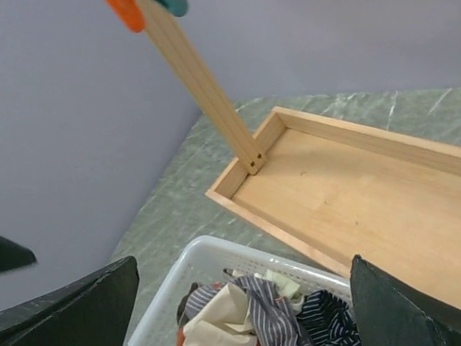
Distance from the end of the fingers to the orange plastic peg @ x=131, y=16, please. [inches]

About 9.4 in

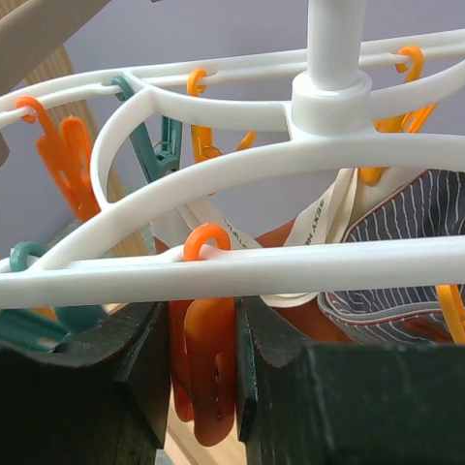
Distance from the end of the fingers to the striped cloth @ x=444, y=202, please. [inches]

About 5.7 in

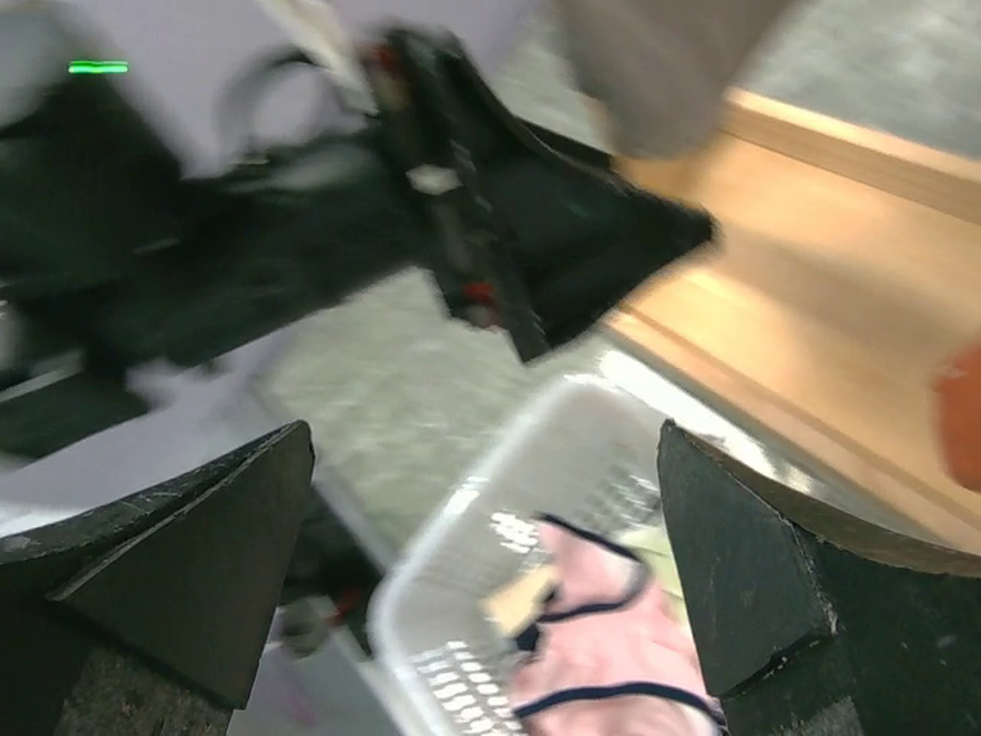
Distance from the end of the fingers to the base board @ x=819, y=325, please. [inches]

About 16.5 in

